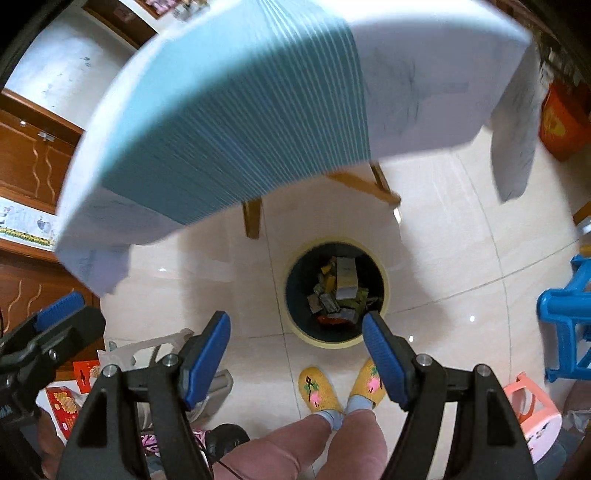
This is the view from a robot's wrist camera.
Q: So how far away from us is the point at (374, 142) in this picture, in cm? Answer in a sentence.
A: Looking through the camera, the point at (374, 142) is about 17.4 cm away.
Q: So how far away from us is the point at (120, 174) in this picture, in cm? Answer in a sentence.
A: Looking through the camera, the point at (120, 174) is about 14.1 cm away.
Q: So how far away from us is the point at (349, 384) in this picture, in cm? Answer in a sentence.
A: Looking through the camera, the point at (349, 384) is about 63.0 cm away.
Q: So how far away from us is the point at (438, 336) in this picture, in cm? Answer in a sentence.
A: Looking through the camera, the point at (438, 336) is about 56.2 cm away.
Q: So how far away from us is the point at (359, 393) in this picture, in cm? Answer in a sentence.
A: Looking through the camera, the point at (359, 393) is about 55.2 cm away.
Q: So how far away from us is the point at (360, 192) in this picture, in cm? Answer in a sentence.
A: Looking through the camera, the point at (360, 192) is about 72.4 cm away.
